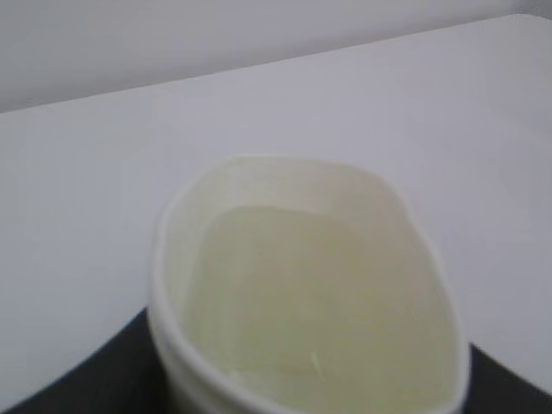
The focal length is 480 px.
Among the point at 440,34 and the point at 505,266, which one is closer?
the point at 505,266

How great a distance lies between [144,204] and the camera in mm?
254

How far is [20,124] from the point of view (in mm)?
309

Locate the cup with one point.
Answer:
(307, 307)

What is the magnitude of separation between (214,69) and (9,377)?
0.310 metres

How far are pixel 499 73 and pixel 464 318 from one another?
1.092ft

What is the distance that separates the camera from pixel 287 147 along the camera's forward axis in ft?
1.030

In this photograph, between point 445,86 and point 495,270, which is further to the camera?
point 445,86

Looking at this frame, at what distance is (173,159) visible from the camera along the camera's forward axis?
29.1cm

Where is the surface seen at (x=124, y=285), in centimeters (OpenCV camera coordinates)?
(-6.4, 3.3, 20.8)

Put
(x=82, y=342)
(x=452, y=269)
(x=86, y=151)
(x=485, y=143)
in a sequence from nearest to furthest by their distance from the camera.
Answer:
(x=82, y=342) < (x=452, y=269) < (x=86, y=151) < (x=485, y=143)

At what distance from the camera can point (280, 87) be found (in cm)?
39.1

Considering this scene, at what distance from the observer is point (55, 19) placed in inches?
12.73

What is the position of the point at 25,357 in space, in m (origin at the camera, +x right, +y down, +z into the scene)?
(-0.090, 0.054, 0.177)

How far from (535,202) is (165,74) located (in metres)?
0.287

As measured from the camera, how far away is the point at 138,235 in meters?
0.234

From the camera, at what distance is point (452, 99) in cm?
40.0

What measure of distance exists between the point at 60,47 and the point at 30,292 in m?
0.204
